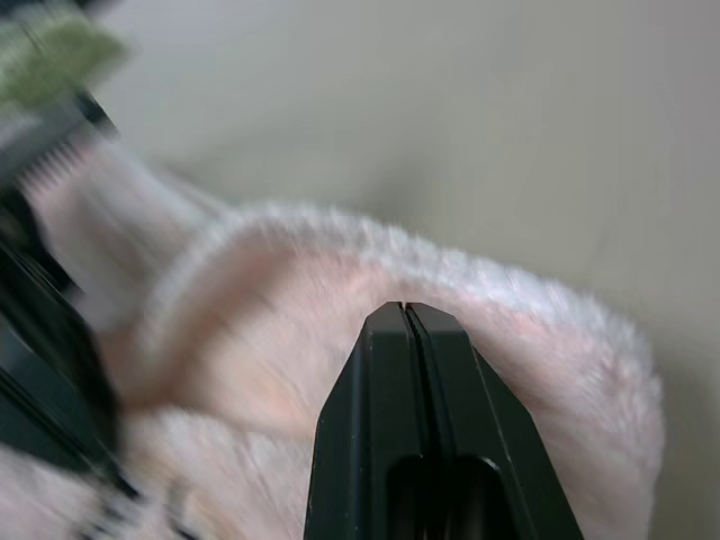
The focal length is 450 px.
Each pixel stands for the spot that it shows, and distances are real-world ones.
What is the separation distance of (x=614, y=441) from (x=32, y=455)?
4.76 inches

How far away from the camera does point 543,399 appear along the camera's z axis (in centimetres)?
8.2

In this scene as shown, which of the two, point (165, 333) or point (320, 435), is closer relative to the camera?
point (320, 435)

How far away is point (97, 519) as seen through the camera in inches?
4.27

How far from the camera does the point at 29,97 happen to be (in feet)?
1.297

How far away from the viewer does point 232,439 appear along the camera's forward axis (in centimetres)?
9.9

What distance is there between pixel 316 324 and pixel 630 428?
6.8 cm

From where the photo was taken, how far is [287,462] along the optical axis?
0.090 meters

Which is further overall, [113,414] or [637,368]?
[113,414]

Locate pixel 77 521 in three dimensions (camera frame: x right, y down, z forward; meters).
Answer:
(-0.069, 0.063, 0.109)

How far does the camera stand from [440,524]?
6.1cm

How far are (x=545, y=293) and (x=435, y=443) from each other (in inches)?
1.88

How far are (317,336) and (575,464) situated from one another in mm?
60

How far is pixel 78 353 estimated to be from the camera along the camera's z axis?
4.19 inches

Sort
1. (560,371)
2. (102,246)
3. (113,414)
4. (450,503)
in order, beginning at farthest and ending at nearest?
(102,246)
(113,414)
(560,371)
(450,503)

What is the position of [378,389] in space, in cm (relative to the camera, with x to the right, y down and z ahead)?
(0.4, 1.7, 6.5)

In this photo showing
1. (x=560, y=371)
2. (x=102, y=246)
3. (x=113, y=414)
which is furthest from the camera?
(x=102, y=246)

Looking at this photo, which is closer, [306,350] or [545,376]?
[545,376]

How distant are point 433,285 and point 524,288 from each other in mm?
19

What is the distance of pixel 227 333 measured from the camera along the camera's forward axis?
11.8 centimetres

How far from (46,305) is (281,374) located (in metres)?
0.062

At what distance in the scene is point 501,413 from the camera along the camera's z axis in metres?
0.064

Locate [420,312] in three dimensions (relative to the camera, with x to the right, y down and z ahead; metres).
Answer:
(0.012, 0.008, 0.083)
